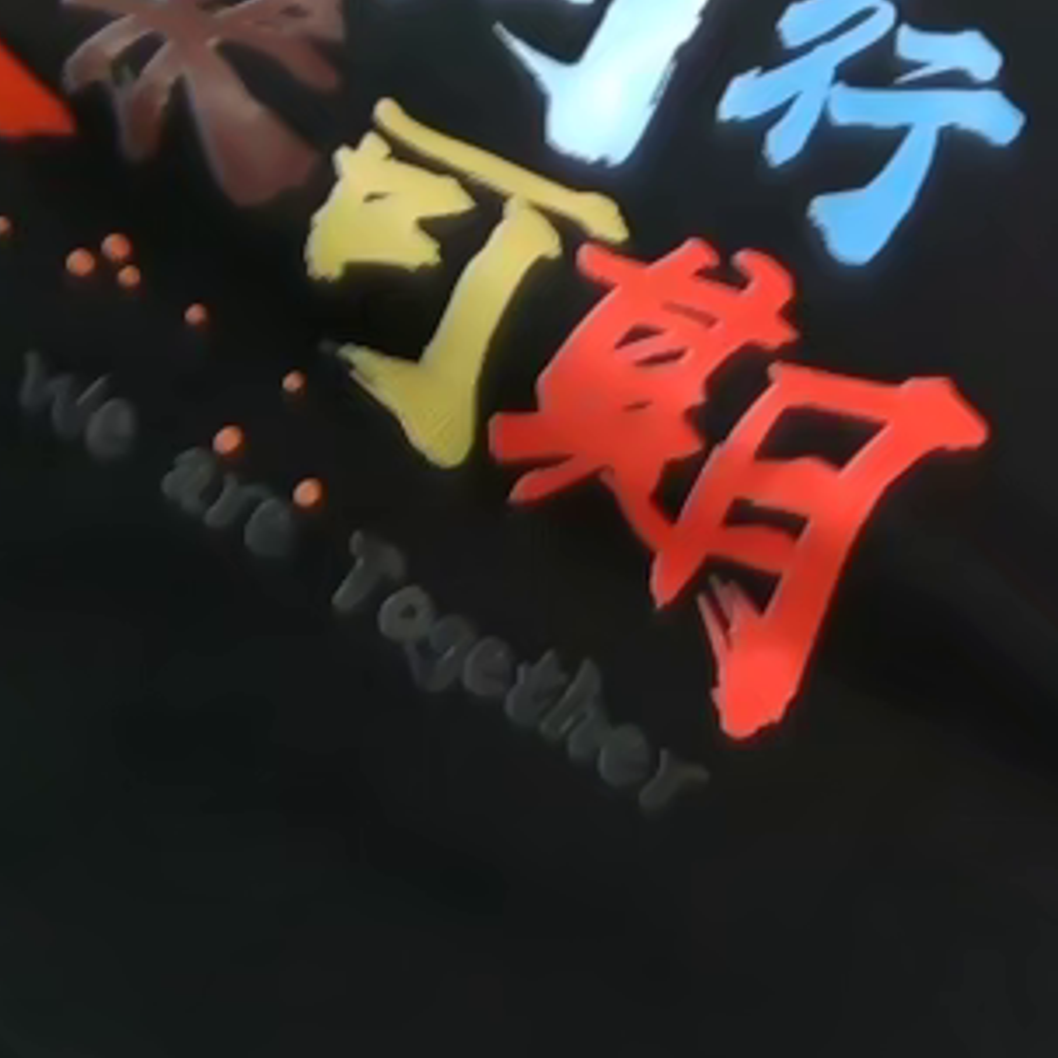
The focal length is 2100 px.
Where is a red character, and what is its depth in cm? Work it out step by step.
Pixel: (630, 382)
Edges: (559, 353), (846, 564)
Size in the image = sqrt((846 - 559)^2 + (564 - 353)^2) = 356 px
True size ≈ 5.4 cm
Distance = focal length * true size / size in the image = 2100 * 5.4 / 356 = 31.9 cm
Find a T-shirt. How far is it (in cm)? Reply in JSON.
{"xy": [651, 626], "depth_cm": 32.7}
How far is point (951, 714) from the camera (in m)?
0.32
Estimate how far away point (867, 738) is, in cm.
32.0
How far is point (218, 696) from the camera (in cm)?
33.9
